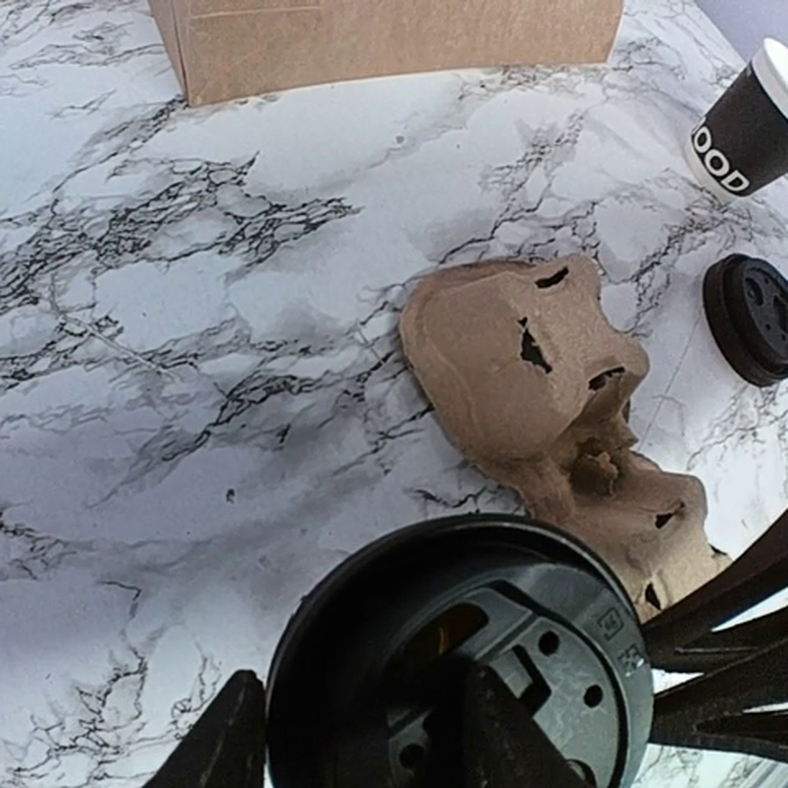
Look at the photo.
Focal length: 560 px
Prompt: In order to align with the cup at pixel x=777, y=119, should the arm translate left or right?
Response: right

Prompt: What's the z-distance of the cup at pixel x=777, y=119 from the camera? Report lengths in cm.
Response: 25.0

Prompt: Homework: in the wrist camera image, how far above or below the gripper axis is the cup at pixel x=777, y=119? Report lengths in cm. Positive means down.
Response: -14.8

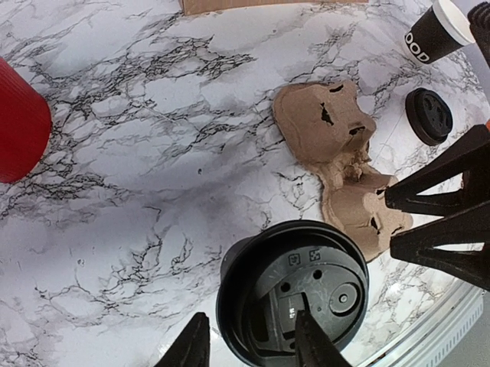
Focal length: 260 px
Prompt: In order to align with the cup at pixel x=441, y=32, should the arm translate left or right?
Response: right

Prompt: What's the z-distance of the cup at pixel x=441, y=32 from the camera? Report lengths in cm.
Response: 25.4

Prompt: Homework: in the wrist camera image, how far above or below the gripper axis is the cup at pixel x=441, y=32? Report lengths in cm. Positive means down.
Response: -18.6

